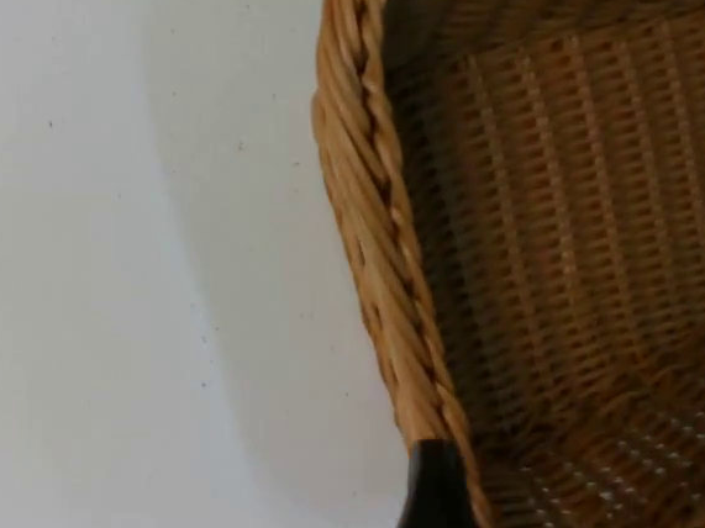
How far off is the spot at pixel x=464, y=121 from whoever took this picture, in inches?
The spot at pixel x=464, y=121 sits about 9.9 inches away.
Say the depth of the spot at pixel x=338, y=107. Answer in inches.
Close to 6.8 inches.
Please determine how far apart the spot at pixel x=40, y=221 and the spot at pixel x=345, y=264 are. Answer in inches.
Somewhere around 3.7 inches.
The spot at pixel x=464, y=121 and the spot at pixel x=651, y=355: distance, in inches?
That's roughly 4.3 inches.
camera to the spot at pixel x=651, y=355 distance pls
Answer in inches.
Around 10.9 inches.
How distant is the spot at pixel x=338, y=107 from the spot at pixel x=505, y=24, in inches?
approx 3.8 inches
